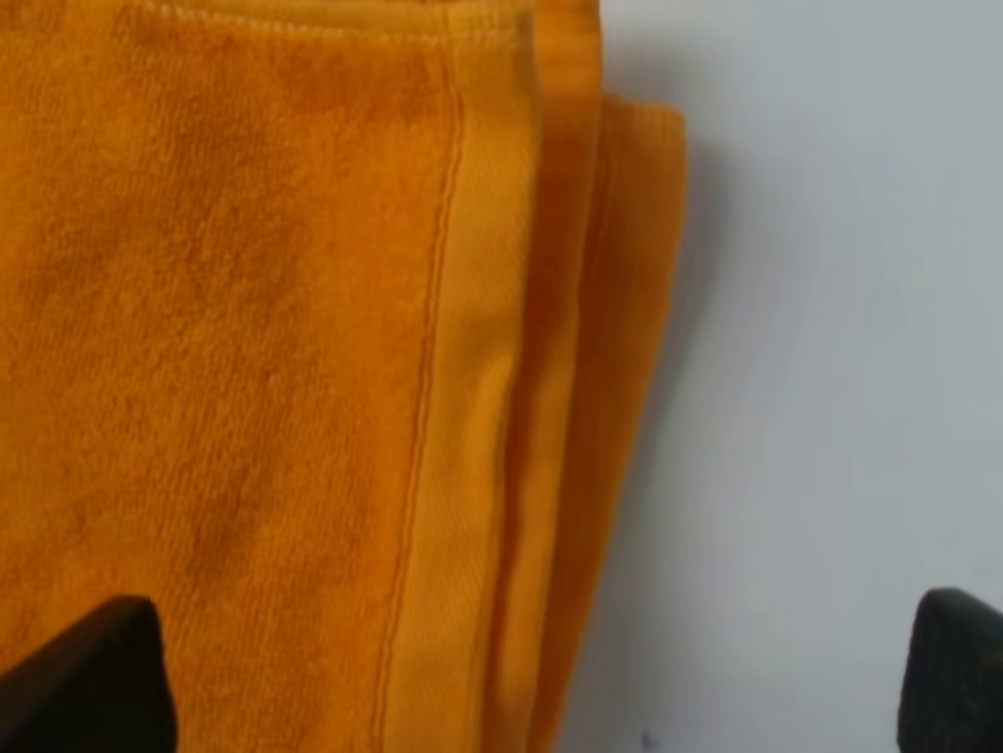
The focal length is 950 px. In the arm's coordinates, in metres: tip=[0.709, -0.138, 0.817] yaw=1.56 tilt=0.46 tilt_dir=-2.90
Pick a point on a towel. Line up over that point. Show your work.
Towel: at (304, 317)
Going straight down, the gripper lands at: (545, 555)
Offset right in the image ≈ -0.047 m
Offset up in the image ≈ 0.044 m
Image right, in the arm's axes = (cos(yaw), sin(yaw)) = (cos(1.56), sin(1.56)) = (0.011, 1.000)
Image up, in the arm's axes = (-sin(yaw), cos(yaw)) = (-1.000, 0.011)
Move = offset right × image right + offset up × image up = -0.047 × (0.011, 1.000) + 0.044 × (-1.000, 0.011) = (-0.045, -0.047) m
Target = tip + move = (0.709, -0.138) + (-0.045, -0.047) = (0.664, -0.185) m
Distance to move = √((-0.045)² + (-0.047)²) = 0.065 m
Already lined up (within 0.02 m)? 0.065 ≥ 0.02, so no
